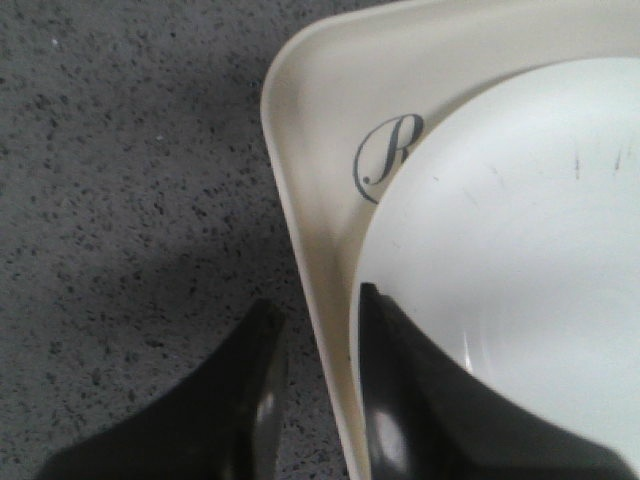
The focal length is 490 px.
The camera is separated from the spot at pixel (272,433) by 96 millimetres.
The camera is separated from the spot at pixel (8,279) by 177 millimetres.
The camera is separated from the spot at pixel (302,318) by 178 millimetres.
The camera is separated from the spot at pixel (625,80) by 172 millimetres.
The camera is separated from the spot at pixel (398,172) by 168 millimetres.
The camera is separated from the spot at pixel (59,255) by 178 millimetres.
